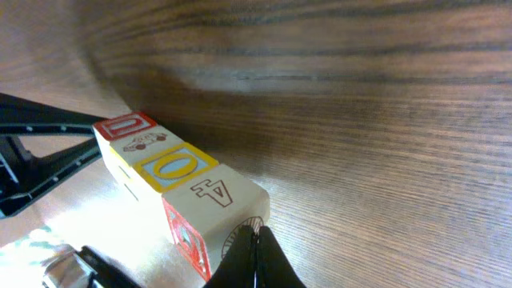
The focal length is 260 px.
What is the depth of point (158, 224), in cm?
11.8
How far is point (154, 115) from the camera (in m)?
0.17
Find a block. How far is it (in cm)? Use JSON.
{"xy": [219, 202], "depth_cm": 9.6}
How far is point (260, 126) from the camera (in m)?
0.12
